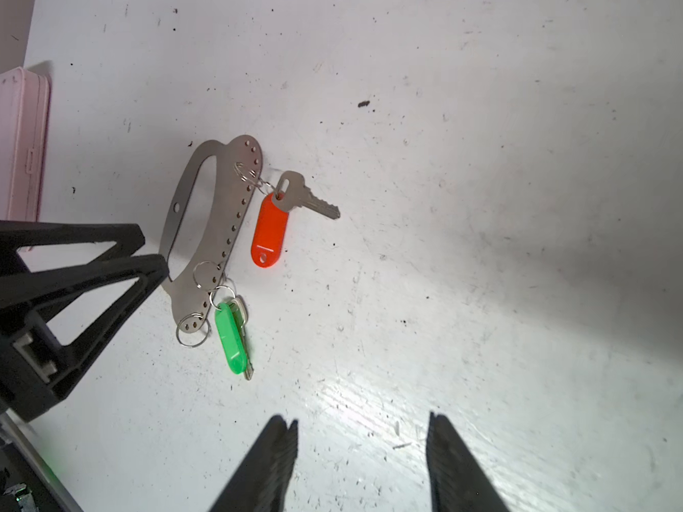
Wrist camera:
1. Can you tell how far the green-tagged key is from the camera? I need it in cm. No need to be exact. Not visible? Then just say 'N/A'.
25 cm
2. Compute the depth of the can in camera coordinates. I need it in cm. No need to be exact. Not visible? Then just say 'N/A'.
N/A
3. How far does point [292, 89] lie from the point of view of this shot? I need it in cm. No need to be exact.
23 cm
